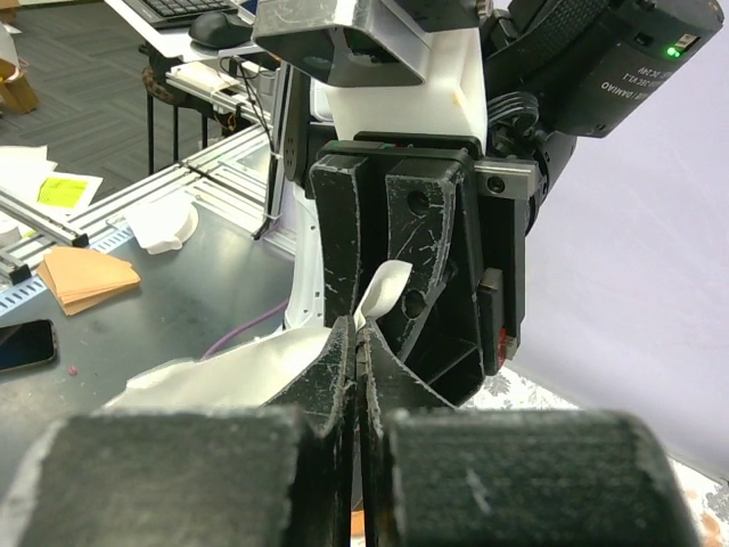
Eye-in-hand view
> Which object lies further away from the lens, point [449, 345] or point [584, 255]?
Point [584, 255]
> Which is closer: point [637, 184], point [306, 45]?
Point [306, 45]
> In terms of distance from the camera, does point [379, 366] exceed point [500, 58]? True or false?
False
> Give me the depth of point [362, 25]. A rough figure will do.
110 mm
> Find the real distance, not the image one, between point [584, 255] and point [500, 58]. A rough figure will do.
615 mm
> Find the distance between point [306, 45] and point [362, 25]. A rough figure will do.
22 mm
